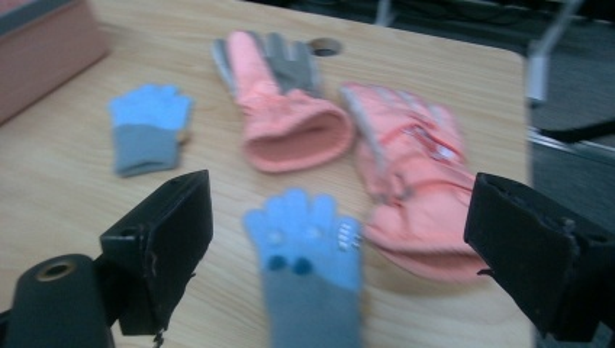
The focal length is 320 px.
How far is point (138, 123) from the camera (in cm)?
31.7
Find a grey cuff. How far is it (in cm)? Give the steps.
Pixel: (145, 145)
Opposite edges: (115, 150), (177, 150)
Size in pixels = 177 - 115 = 62 px
True size ~ 5.8 cm
Depth = focal length * true size / size in pixels = 320 * 5.8 / 62 = 29.9 cm
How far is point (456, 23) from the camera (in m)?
1.67
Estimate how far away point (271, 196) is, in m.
0.27
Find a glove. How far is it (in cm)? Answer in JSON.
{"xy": [298, 128], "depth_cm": 26.0}
